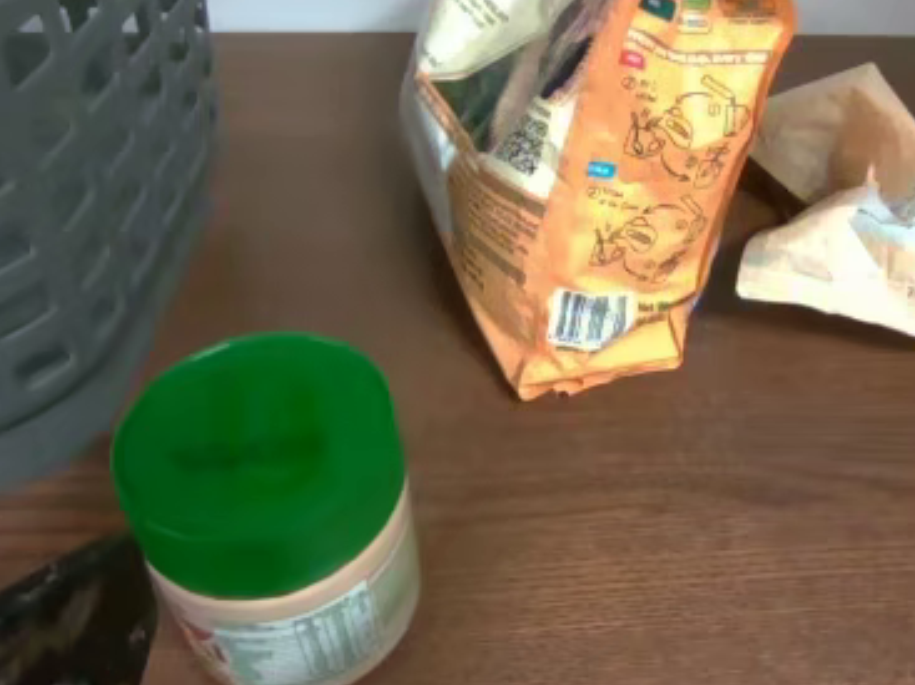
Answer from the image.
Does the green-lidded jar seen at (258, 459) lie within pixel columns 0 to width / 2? yes
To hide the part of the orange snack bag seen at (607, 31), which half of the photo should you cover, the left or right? right
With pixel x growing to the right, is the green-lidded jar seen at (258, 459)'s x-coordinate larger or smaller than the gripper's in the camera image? smaller
